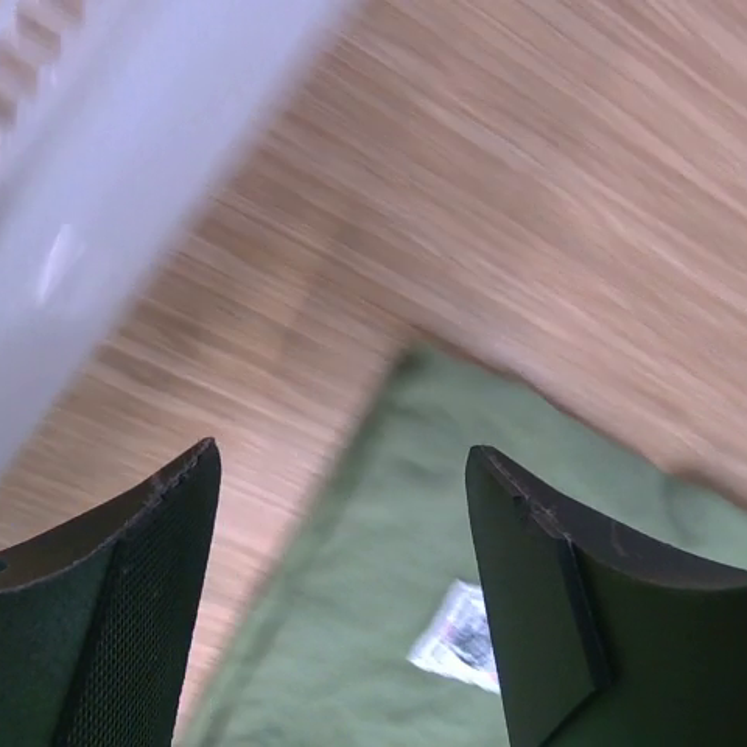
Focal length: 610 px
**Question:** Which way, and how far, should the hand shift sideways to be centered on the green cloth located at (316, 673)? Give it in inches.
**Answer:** left: 0.5

